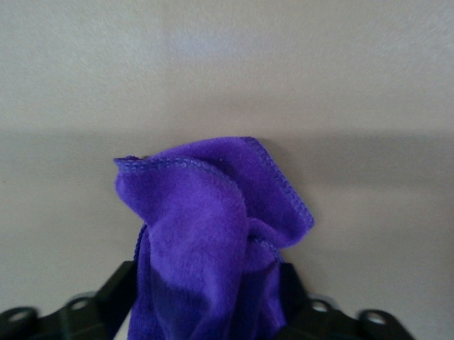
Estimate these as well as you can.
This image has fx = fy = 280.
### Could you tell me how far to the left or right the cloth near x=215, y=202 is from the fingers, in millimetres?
4 right

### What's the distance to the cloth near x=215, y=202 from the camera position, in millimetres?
130

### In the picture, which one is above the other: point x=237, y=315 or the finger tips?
the finger tips

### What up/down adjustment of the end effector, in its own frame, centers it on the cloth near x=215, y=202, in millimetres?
49 up

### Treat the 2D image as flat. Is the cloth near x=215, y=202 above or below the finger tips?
above

